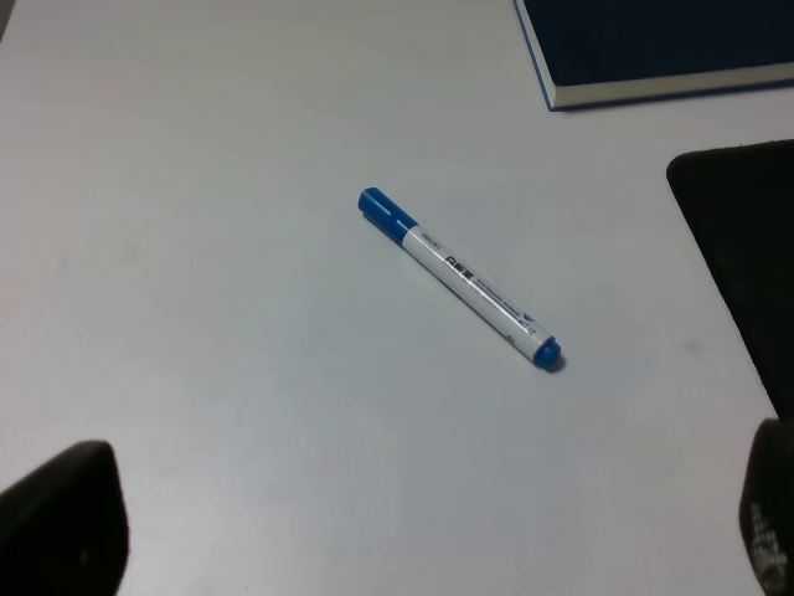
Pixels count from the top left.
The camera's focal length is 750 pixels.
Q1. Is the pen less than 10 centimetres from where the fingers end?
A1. nope

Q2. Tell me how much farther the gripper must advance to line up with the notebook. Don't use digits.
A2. forty centimetres

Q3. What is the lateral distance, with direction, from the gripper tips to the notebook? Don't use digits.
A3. sixteen centimetres to the right

